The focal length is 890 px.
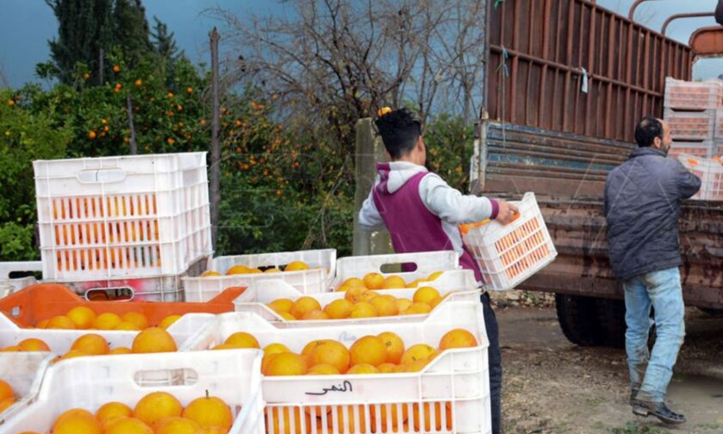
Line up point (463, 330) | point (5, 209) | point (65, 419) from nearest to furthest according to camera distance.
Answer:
point (65, 419), point (463, 330), point (5, 209)

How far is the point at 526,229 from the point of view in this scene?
4473mm

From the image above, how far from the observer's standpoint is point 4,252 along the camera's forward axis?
787cm

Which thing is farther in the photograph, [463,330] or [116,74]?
[116,74]

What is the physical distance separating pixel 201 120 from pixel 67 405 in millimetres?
8668

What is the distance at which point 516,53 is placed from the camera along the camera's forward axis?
7.69m

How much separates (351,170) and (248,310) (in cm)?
667

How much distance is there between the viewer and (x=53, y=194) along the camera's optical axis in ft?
13.8

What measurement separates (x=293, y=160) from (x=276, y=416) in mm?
7982

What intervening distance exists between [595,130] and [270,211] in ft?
11.7

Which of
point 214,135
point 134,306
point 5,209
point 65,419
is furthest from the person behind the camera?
point 5,209

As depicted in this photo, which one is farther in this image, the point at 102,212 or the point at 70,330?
the point at 102,212

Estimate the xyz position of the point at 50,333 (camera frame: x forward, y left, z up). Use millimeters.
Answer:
(2977, 1030, -386)

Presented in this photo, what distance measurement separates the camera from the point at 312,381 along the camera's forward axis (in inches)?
91.9

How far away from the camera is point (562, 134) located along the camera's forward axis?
8.49m

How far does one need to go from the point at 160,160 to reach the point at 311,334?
1.70 meters

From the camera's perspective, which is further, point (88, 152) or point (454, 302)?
point (88, 152)

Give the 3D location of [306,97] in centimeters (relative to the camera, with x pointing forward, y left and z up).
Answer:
(929, 57, 125)

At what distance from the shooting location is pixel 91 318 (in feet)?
11.6

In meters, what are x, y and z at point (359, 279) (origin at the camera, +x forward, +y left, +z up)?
(3.98, 0.01, -0.28)

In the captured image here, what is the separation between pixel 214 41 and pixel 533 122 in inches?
118

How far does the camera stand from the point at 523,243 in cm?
443

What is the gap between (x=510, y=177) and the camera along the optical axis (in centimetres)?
710
